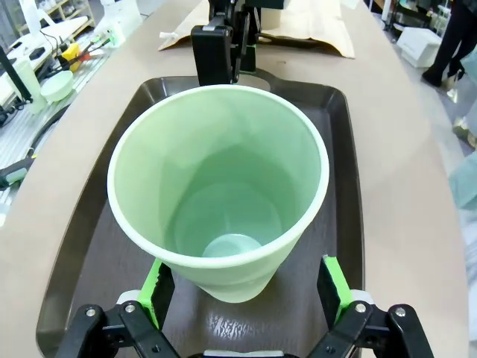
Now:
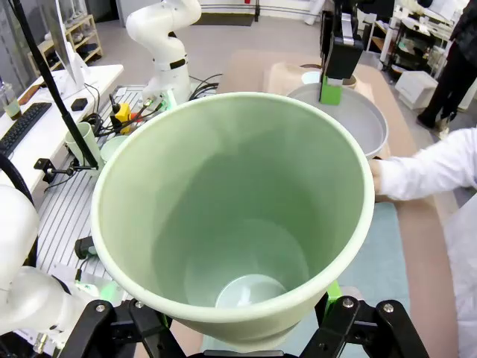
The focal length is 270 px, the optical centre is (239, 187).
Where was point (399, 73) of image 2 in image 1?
[401, 31]
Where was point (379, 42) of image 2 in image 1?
[380, 2]
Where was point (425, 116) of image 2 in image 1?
[430, 74]
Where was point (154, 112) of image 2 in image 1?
[101, 48]
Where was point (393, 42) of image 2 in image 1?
[394, 1]
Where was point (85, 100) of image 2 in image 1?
[42, 48]
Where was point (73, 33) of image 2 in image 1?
[64, 6]
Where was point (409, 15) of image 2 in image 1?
out of view
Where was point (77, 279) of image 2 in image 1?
out of view
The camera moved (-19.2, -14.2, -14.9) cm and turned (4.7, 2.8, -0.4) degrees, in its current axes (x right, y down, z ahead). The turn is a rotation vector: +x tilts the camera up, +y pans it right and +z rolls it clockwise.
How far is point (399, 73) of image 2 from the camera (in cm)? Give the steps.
Match in image 1: (401, 31)
Lens distortion: too large to triangulate
Depth ~ 246.2 cm
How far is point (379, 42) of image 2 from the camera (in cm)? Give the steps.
Match in image 1: (380, 2)
Lens distortion: too large to triangulate
Depth ~ 268.8 cm
